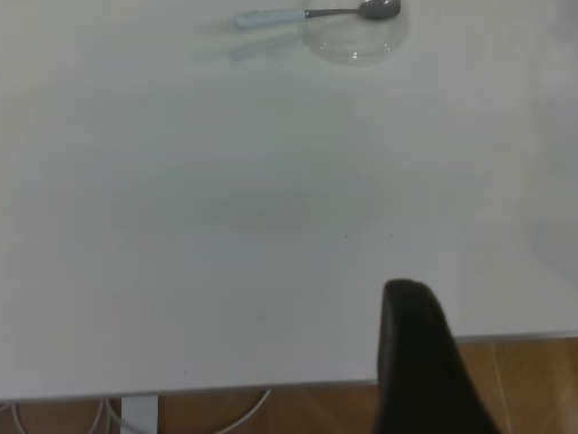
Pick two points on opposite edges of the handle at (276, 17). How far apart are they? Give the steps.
Physical span ≈ 5.8 cm
Endpoints: (233, 21), (304, 16)
Apparent span = √((304 − 233)² + (21 − 16)²) = 71 px
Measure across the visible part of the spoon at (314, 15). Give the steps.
Physical span ≈ 13.3 cm
Endpoints: (236, 27), (400, 3)
Apparent span = √((400 − 236)² + (27 − 3)²) = 166 px
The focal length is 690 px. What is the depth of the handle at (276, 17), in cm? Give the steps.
Distance from the camera = focal length × physical span / apparent span = 690 × 5.8 / 71 = 56.4 cm
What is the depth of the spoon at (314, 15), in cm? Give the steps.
Distance from the camera = focal length × physical span / apparent span = 690 × 13.3 / 166 = 55.3 cm
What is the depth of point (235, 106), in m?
0.529
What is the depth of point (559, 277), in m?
0.472
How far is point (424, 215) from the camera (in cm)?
49.2
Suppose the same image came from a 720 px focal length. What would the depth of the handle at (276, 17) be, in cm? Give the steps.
Distance from the camera = focal length × physical span / apparent span = 720 × 5.8 / 71 = 58.8 cm
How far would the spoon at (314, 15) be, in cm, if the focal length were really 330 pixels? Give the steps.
Distance from the camera = focal length × physical span / apparent span = 330 × 13.3 / 166 = 26.4 cm
